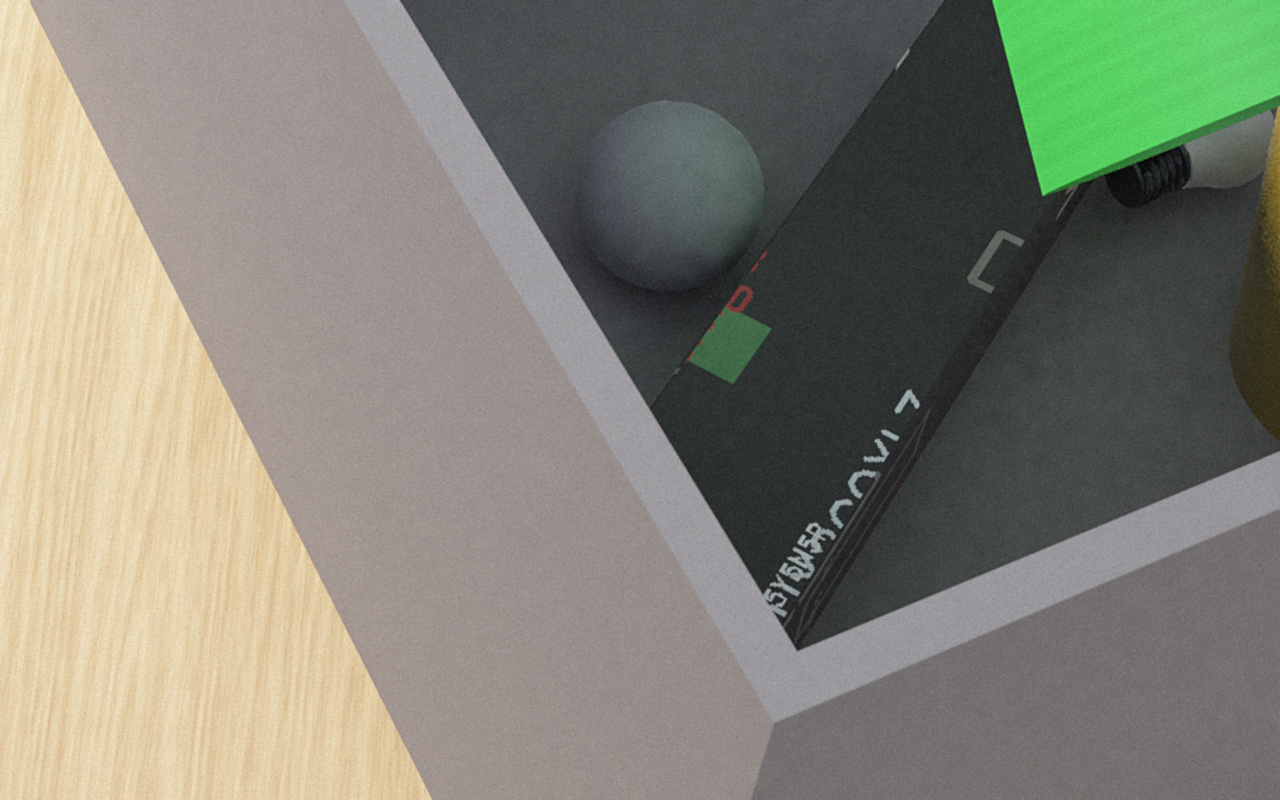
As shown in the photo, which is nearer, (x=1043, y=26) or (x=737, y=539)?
(x=1043, y=26)

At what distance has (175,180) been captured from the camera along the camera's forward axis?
48.6cm

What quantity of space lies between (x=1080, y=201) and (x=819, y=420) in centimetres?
11.7

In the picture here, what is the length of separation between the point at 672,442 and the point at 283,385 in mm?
73

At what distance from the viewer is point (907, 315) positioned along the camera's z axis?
1.614 ft

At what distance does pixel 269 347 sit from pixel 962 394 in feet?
0.497

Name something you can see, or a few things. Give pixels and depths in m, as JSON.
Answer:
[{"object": "ball", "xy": [669, 196], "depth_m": 0.503}]

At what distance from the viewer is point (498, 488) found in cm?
35.5

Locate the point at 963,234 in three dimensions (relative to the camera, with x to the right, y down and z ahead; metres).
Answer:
(0.066, -0.034, 0.506)

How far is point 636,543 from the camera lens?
30.8cm

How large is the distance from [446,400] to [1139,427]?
209mm

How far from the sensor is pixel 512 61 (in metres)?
0.567

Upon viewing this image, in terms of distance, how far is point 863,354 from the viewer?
485mm

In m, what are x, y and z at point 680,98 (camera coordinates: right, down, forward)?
(0.009, -0.068, 0.566)

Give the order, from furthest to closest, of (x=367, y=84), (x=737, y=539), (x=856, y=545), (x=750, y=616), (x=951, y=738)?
(x=856, y=545) → (x=737, y=539) → (x=367, y=84) → (x=951, y=738) → (x=750, y=616)

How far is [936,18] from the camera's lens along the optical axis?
540 mm

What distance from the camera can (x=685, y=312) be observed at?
1.740 ft

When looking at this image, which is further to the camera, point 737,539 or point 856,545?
point 856,545
